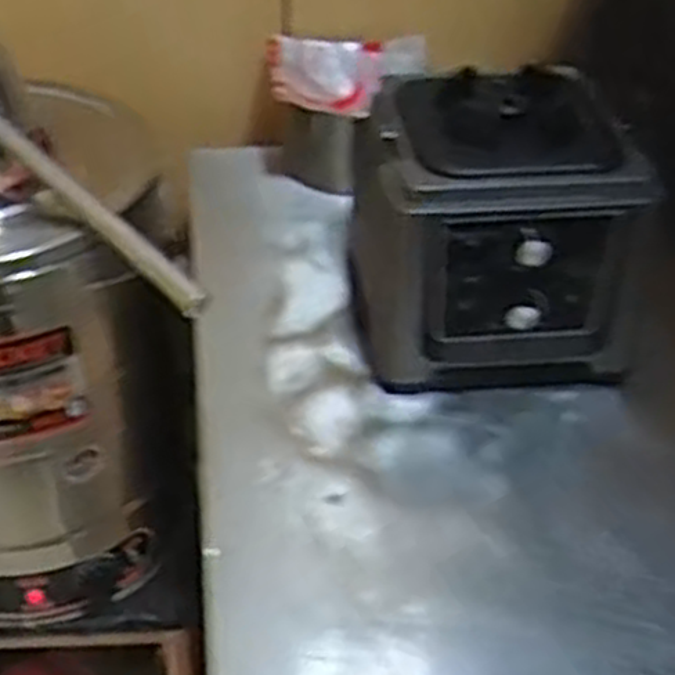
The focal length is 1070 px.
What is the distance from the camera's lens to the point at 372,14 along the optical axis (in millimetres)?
1246

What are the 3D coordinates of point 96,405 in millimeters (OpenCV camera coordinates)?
(-265, 75, 1150)

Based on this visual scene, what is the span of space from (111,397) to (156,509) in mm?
142

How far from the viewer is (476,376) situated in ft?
3.135

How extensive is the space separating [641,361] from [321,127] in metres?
0.427

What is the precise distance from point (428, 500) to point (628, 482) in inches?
6.89

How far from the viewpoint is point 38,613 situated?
1.145 meters

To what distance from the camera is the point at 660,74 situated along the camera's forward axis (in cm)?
121.9

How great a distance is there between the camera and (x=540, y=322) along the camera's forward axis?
93.4cm

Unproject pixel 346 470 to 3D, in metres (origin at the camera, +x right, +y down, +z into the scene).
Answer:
(0.007, 0.112, 0.885)

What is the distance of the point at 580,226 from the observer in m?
0.904

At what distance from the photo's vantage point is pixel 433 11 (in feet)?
4.062

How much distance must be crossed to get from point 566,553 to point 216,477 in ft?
0.917

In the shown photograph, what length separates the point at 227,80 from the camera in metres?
1.285

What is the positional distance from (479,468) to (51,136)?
53.1cm

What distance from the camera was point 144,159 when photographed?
1.068 meters

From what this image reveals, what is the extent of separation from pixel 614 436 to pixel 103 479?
0.570 m

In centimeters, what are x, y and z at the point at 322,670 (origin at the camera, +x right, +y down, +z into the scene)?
(-1.1, 23.5, 74.2)
